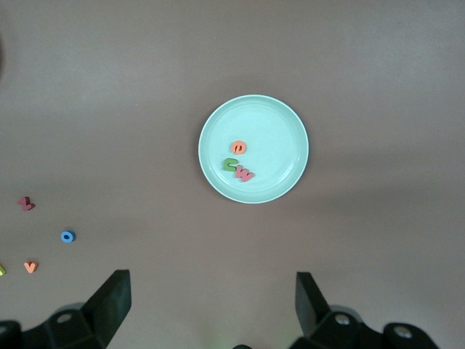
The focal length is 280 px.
Is the blue plate at (259, 120) found on the right side of the jaws from the camera's view? Reply YES or NO.
YES.
The blue plate at (259, 120): how far above or below the gripper axis, as the wrist camera sees it, in inches? A rough figure will do. Count up as positive.
5
how far in front of the tool tip is the blue plate at (259, 120), along the approach
(Unit: inches) A rough figure will do.
14
